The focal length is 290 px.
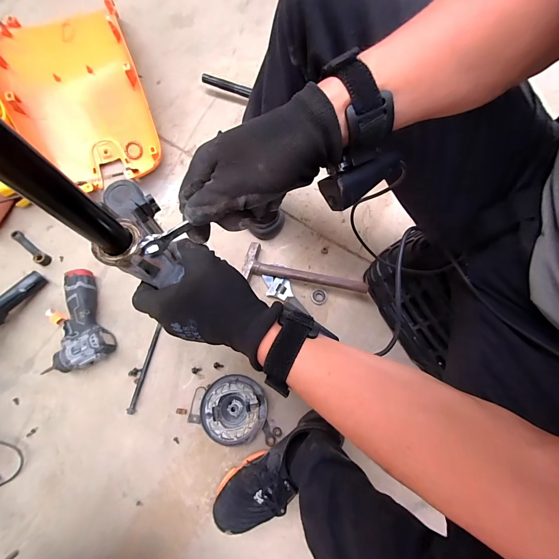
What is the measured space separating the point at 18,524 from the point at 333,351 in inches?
28.52

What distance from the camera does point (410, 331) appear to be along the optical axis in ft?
1.852

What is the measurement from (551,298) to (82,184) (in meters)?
0.859

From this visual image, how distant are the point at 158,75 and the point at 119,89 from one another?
0.652 ft

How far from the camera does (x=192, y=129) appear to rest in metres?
0.817

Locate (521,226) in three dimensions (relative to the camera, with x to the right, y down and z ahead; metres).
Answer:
(0.233, -0.051, 0.279)

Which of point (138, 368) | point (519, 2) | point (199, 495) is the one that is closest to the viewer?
point (519, 2)

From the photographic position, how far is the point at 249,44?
932 millimetres

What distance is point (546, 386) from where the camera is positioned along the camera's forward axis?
0.835 ft

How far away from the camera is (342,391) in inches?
8.11

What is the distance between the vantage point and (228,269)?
26.9 centimetres

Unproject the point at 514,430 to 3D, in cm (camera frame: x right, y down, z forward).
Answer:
(14.8, 9.6, 18.3)

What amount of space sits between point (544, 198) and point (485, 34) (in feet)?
0.514

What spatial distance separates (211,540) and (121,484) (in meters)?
0.196

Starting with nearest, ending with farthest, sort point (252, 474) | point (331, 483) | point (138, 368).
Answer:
point (331, 483)
point (252, 474)
point (138, 368)

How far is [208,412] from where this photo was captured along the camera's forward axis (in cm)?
54.0

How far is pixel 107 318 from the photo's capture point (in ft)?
2.130

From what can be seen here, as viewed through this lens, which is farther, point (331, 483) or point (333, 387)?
point (331, 483)

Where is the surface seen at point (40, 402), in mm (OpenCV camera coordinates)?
(-489, 253, 594)

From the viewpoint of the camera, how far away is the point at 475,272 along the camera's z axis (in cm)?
33.7

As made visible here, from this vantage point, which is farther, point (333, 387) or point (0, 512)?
point (0, 512)

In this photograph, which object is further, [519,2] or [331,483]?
[331,483]

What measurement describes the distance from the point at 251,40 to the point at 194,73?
0.759 ft
